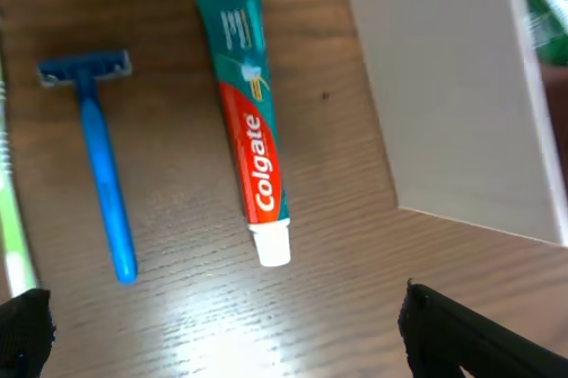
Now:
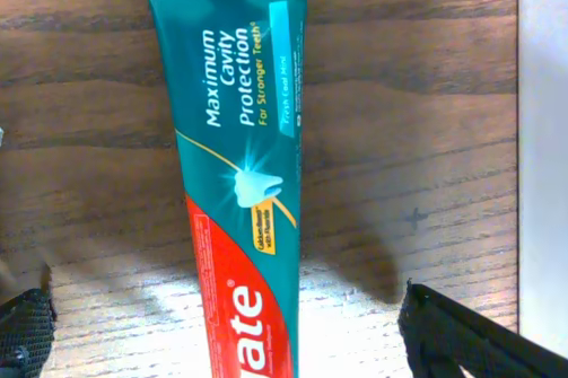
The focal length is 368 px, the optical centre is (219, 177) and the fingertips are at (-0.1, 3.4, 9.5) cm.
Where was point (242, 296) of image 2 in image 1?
[250, 119]
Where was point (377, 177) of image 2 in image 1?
[303, 78]
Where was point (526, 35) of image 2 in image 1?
[355, 11]
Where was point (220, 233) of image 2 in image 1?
[237, 92]
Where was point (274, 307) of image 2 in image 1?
[266, 124]
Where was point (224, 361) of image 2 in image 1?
[245, 152]
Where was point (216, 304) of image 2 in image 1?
[239, 126]
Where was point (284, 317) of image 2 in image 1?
[270, 129]
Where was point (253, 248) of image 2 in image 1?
[253, 98]
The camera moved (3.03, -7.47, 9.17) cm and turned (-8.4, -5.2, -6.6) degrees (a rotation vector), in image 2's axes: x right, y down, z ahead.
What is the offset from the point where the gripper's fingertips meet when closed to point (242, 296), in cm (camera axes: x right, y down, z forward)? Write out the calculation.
Match in image 1: (250, 119)
Lens distortion: small
With the camera's turn undone = (250, 119) rotated by (8.4, 5.2, 6.6) degrees = (296, 67)
Shift in y = 67 - 296 = -229 px
Pixels from centre = 67 - 177 = -110 px
Depth = (focal length * move down - pixels from centre * move ahead) / shift = (368 * (-7.47) - (-110) * 9.17) / (-229) = (-2748.96 - (-1008.7)) / (-229) = -1740.26 / (-229) = 7.6 cm
Right of the camera = (x - centre x) * depth / focal length = (242 - 219) * 7.6 / 368 = 0.5 cm
Down from the camera = (y - centre y) * depth / focal length = (296 - 177) * 7.6 / 368 = 2.5 cm
Offset = (right, down, depth) - fingertips = (0.5, 2.5, 7.6) - (-0.1, 3.4, 9.5) = (0.6, -0.9, -1.9) cm
Between the fingers? maybe
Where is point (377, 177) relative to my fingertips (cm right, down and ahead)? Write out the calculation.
Match in image 1: (303, 78)
Lens distortion: small
With the camera's turn undone = (303, 78) rotated by (8.4, 5.2, 6.6) degrees = (359, 27)
Shift in y = 27 - 177 = -150 px
Pixels from centre = 27 - 177 = -150 px
Depth = (focal length * move down - pixels from centre * move ahead) / shift = (368 * (-7.47) - (-150) * 9.17) / (-150) = (-2748.96 - (-1375.5)) / (-150) = -1373.46 / (-150) = 9.2 cm
Right of the camera = (x - centre x) * depth / focal length = (377 - 219) * 9.2 / 368 = 3.9 cm
Down from the camera = (y - centre y) * depth / focal length = (177 - 177) * 9.2 / 368 = 0.0 cm
Offset = (right, down, depth) - fingertips = (3.9, 0.0, 9.2) - (-0.1, 3.4, 9.5) = (4.0, -3.4, -0.3) cm
Between the fingers? no
